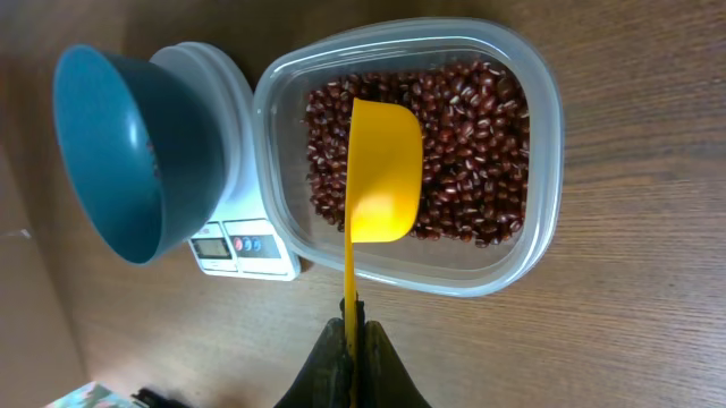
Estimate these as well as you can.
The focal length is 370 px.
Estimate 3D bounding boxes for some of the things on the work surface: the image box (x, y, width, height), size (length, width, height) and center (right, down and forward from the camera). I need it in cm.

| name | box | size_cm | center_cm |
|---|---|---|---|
| clear plastic container | [254, 18, 310, 279] | [15.9, 12.0, 7.6] | [2.5, -2.8, 20.4] |

